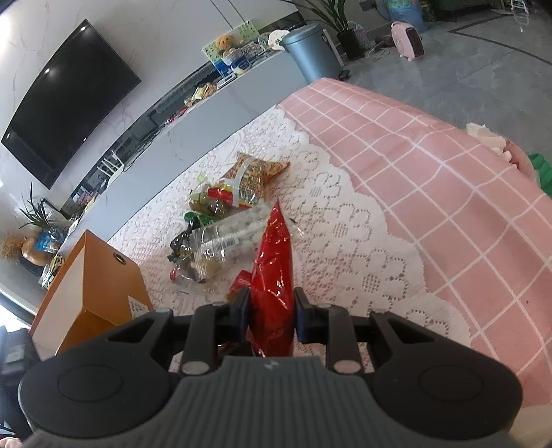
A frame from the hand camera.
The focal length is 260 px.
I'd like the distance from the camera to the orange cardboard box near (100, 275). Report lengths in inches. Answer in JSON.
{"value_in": 10.5}
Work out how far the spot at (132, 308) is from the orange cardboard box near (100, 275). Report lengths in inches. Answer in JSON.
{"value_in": 2.3}
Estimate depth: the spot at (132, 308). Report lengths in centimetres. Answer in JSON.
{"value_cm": 27.1}
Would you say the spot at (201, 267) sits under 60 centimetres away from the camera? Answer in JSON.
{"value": true}
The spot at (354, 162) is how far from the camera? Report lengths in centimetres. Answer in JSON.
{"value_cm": 28.3}
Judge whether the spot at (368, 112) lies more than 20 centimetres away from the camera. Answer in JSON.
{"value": true}
